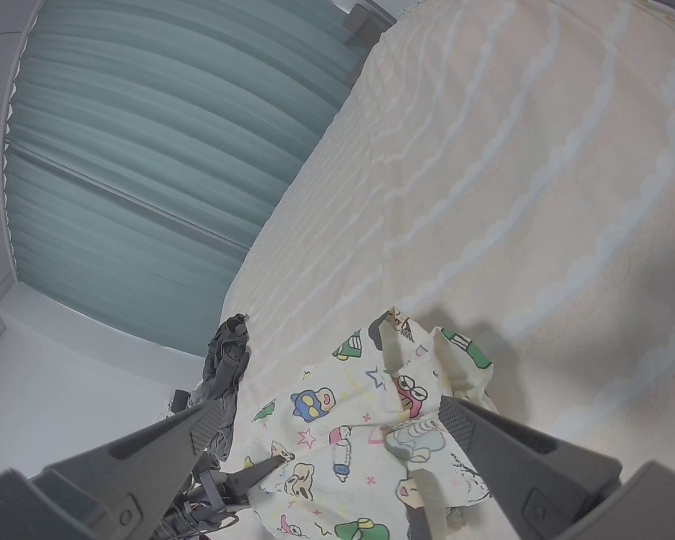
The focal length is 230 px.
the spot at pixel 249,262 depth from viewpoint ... 125 cm
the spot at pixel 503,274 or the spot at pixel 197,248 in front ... the spot at pixel 503,274
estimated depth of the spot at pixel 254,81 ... 109 cm
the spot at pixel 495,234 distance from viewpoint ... 18 cm
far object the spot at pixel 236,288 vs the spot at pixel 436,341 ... the spot at pixel 236,288
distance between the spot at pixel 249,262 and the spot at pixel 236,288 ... 18 cm
